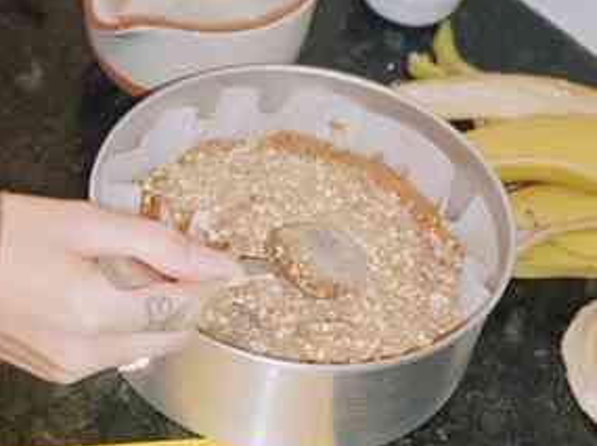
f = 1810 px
The range from the camera to the round metal cake pan at 313,388 is 881 millimetres.
Relative to the camera, the parchment paper liner at 334,130 sits at a depth of 1010 millimetres.
